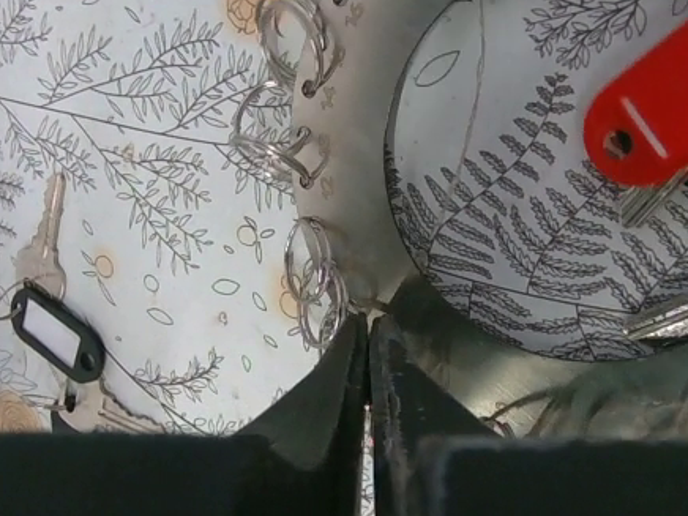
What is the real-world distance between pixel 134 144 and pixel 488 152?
114 millimetres

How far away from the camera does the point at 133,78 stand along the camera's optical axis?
19.1 cm

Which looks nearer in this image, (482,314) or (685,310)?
(685,310)

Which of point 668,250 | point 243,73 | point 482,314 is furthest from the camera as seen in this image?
point 243,73

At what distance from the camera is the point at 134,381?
21.8cm

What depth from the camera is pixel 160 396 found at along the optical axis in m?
0.213

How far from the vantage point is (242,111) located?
172mm

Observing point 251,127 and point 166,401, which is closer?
point 251,127

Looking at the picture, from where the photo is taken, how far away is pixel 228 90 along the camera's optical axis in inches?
6.82

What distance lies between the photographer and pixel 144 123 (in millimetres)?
192

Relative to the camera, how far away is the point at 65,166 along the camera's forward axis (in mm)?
214

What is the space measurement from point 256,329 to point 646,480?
0.159 metres

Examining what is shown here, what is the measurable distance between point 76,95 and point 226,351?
97 millimetres

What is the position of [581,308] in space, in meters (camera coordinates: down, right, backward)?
(0.011, 0.053, -0.135)

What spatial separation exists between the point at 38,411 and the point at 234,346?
4.45 inches

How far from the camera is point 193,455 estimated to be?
0.034 m

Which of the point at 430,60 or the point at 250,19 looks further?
the point at 250,19

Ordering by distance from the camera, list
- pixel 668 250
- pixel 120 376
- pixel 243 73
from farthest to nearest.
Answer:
pixel 120 376 → pixel 243 73 → pixel 668 250

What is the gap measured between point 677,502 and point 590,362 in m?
0.111

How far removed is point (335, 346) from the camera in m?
0.121

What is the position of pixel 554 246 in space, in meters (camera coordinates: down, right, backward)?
(-0.002, 0.047, -0.136)

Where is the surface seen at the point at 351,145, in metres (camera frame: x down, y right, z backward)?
(-0.028, 0.002, -0.155)

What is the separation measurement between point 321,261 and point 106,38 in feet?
0.326
